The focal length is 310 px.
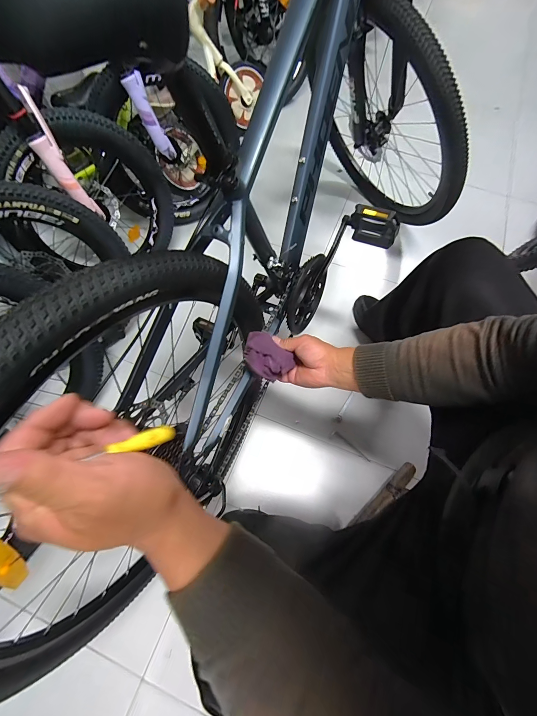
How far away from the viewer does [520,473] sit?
298 millimetres

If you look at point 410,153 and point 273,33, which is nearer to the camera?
point 410,153

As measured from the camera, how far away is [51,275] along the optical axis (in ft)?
2.520

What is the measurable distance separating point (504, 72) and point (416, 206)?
1279 mm

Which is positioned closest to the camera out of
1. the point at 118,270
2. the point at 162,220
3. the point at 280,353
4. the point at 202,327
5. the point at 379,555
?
the point at 118,270

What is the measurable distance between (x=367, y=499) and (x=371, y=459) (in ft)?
0.328

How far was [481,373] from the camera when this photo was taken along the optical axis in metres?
0.370

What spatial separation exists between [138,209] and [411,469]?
1.149 m

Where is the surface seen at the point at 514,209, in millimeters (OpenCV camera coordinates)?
(968, -581, 1207)

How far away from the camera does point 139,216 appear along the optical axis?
1046 mm

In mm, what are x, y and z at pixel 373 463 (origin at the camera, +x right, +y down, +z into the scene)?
(279, 282, 821)

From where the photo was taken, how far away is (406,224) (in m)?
1.104

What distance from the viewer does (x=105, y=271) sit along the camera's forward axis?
0.292 meters

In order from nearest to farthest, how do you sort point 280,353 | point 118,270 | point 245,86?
point 118,270
point 280,353
point 245,86

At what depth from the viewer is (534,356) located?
327 millimetres

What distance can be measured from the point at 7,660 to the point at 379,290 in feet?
3.800

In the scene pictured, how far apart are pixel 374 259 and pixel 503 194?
67.4 cm

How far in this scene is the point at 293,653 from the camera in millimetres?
218

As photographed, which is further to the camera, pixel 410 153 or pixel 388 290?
pixel 388 290

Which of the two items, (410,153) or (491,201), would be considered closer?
(410,153)

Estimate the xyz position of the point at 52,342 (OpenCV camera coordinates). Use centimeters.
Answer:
(-18.0, -1.3, 25.6)

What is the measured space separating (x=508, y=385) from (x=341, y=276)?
2.630ft

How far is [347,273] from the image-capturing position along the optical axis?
108.5cm
